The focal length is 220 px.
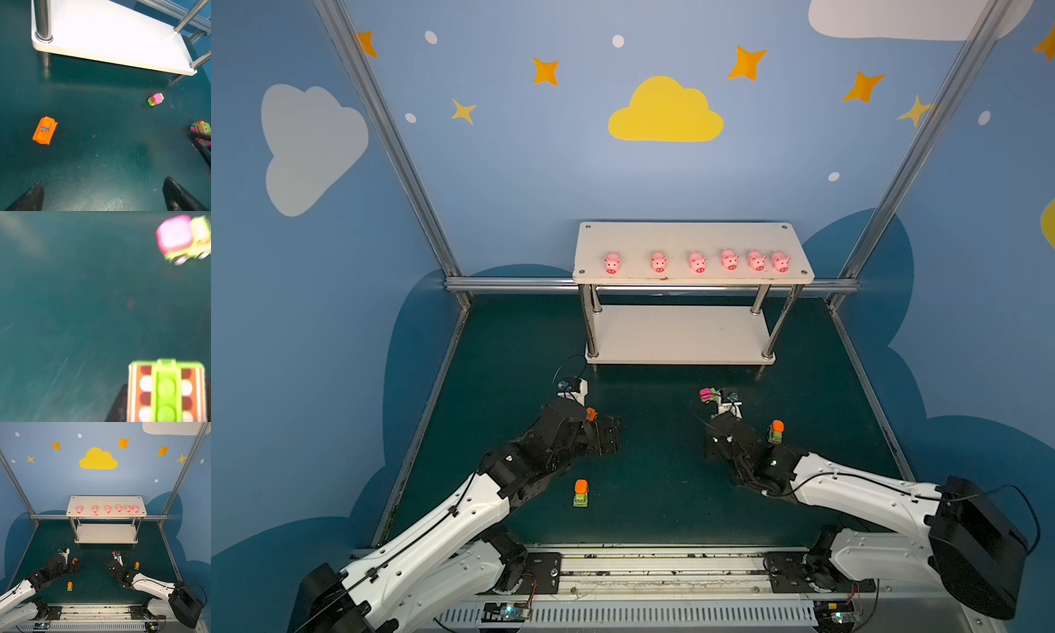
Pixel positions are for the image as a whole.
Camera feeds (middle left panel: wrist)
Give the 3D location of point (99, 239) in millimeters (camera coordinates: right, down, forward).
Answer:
(-6, -75, 227)

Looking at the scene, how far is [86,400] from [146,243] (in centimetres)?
13.9

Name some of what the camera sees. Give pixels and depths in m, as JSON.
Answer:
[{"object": "magenta-and-green truck", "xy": [184, 238], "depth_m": 0.166}, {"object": "small lime-green toy vehicle", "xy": [166, 415], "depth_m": 0.072}]

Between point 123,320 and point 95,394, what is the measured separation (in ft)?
0.189

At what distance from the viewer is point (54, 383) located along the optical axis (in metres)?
0.207

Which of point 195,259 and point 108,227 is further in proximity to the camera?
point 108,227

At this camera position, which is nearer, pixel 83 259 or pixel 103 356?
pixel 103 356

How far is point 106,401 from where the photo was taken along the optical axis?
0.626 feet

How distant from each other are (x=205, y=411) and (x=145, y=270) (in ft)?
0.495

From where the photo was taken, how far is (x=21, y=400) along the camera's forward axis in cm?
21.1

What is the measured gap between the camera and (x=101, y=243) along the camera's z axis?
8.88 inches

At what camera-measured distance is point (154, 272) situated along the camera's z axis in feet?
0.663

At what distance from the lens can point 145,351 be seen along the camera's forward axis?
19.0 centimetres

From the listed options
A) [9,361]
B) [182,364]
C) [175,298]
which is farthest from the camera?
[9,361]

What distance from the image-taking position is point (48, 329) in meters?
0.219

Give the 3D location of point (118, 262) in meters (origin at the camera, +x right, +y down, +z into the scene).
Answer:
(0.013, -0.050, 0.215)

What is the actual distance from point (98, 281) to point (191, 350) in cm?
10.3

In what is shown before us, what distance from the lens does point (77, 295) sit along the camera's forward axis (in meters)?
0.219
